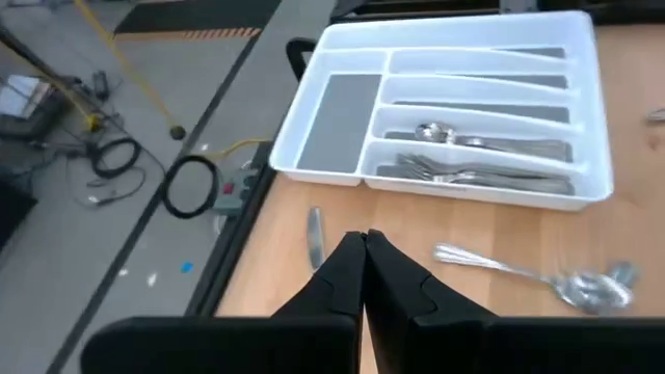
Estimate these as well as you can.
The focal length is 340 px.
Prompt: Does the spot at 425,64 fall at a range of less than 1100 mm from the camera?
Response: yes

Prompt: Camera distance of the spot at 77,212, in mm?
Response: 1825 mm

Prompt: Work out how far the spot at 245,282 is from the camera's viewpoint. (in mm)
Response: 421 mm

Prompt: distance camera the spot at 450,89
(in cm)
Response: 47 cm

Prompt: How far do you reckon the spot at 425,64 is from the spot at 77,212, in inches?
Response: 81 in

